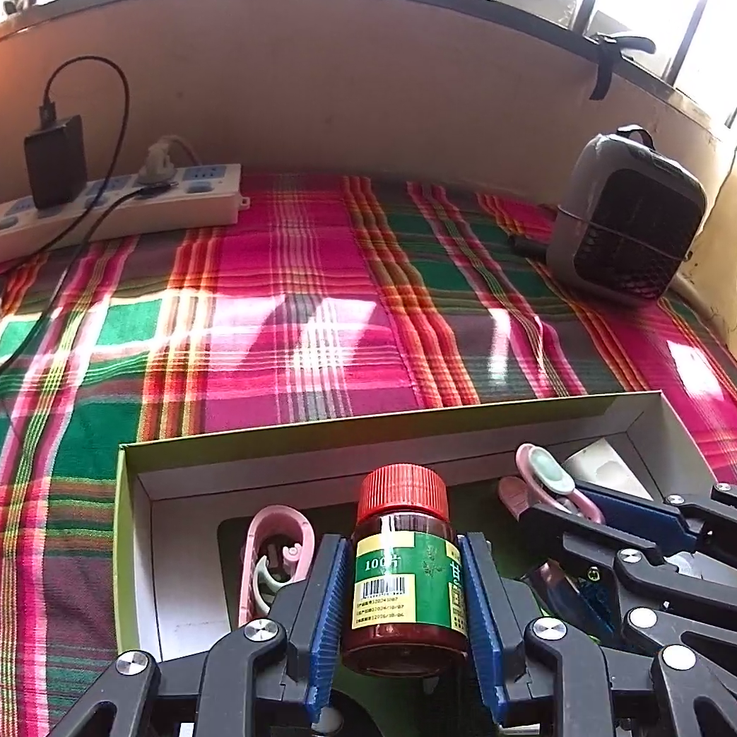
Query: If the photo were flipped upside down, which of the white power strip or the red-capped bottle at <406, 628> would end up nearer the bottom edge?
Result: the white power strip
Query: Would pulling the red-capped bottle at <406, 628> toward the white power strip mean dragging it to the left in the image?
Result: yes
Query: A guess about which side of the white power strip the red-capped bottle at <406, 628> is on turned out correct. Which side was guessed, right or left?
Result: right
Query: If you crop this photo a little at a time from the bottom edge, which of the white power strip or the red-capped bottle at <406, 628> gets cut off first?
Result: the red-capped bottle
Query: Assuming the white power strip and the red-capped bottle at <406, 628> were identical in real size, which would cover fewer pixels, the red-capped bottle at <406, 628> or the white power strip?
Result: the white power strip
